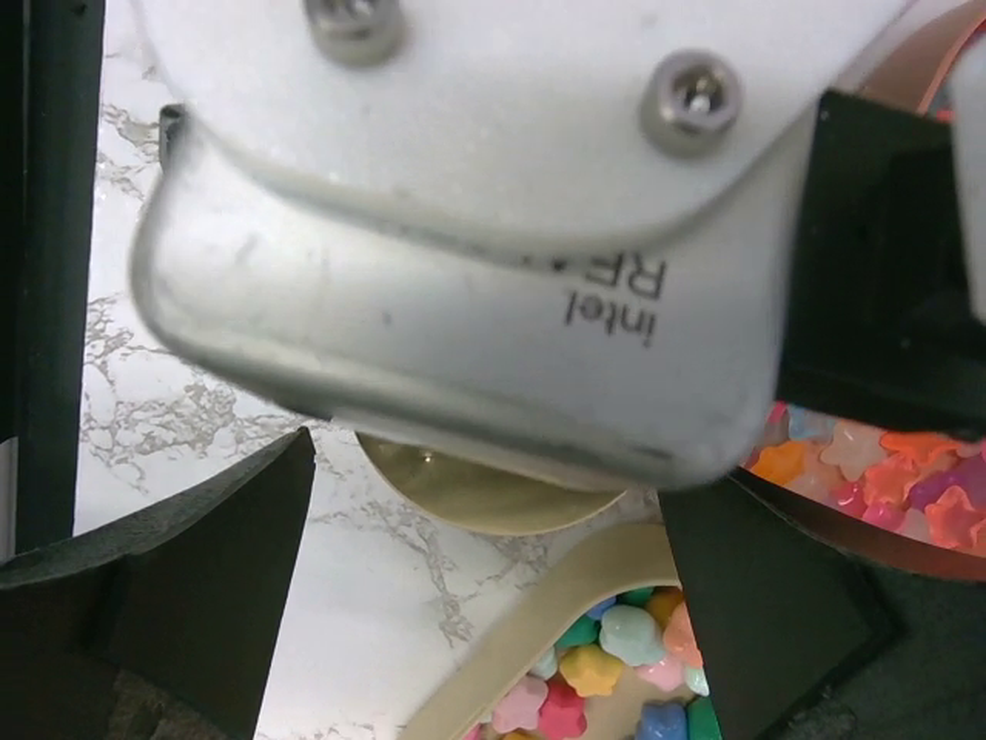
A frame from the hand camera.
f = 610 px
> Looking at the image, is the beige tray located at x=624, y=558 situated on the gripper's left or right?
[A] right
[B] left
A
